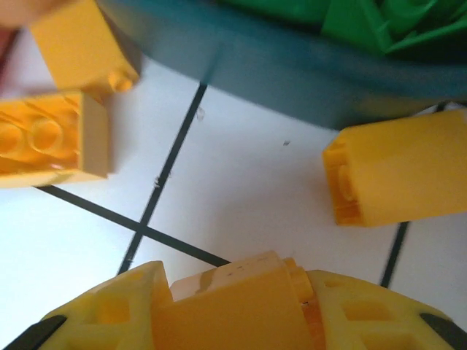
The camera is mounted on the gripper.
Should a gripper that must stay clear of the yellow brick at <233, 288> avoid moving left from the yellow lego at <51, 138>, as seen by the camera? No.
To get the yellow lego at <51, 138> centred in the shot as soon as possible, should the camera turn right or left? Left.
Towing the yellow lego at <51, 138> and the yellow brick at <233, 288> away from the lens together, is the yellow brick at <233, 288> the trailing one? Yes.
In a camera coordinate system whose z axis points into the scene, would the yellow lego at <51, 138> sit at a higher z than the yellow brick at <233, 288>? Yes.
